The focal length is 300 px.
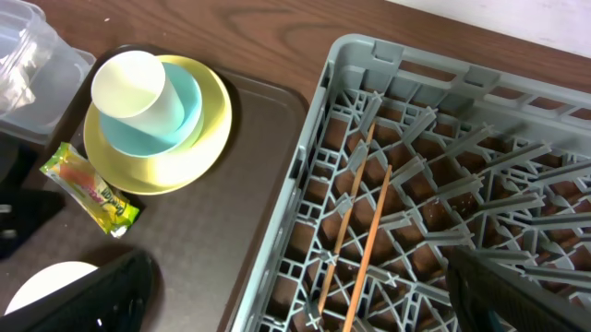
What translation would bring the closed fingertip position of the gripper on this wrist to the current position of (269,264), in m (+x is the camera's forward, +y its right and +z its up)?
(0.182, -0.022, -0.057)

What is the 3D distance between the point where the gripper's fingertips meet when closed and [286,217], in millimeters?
197

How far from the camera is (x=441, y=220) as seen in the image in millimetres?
342

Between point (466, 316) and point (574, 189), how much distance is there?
0.375 meters

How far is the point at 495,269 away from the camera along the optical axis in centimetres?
7.5

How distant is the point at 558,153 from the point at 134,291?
45.1cm

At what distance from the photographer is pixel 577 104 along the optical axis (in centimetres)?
27.6

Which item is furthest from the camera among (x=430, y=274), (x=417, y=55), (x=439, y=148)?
(x=439, y=148)

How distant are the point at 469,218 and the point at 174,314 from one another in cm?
34.4

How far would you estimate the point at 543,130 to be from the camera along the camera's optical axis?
1.073ft

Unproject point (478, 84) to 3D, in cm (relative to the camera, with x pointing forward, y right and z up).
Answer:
(30.3, 19.0, 8.2)

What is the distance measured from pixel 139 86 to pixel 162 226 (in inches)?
6.36

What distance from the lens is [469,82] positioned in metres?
0.305

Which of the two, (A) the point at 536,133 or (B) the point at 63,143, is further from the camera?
(B) the point at 63,143

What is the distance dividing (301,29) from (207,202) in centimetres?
27.2

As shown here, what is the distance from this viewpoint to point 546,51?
402mm

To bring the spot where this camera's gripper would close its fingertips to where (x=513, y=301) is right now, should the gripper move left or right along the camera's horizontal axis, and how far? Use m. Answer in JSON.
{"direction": "right", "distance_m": 0.050}

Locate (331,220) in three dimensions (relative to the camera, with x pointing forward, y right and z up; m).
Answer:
(0.343, 0.044, -0.064)

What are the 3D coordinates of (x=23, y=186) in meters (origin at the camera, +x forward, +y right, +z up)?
(0.363, -0.329, -0.027)

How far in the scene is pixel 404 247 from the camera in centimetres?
33.3

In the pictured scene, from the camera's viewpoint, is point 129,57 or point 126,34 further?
point 126,34

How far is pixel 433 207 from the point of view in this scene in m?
0.346

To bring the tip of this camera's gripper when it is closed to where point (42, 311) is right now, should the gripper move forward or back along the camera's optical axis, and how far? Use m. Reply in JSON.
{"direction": "back", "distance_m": 0.037}

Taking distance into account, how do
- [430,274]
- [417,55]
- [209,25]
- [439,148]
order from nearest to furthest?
[417,55], [430,274], [439,148], [209,25]

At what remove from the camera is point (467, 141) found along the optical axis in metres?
0.321

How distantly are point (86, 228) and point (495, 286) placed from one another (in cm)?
41.4

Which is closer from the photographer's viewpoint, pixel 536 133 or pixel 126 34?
pixel 536 133
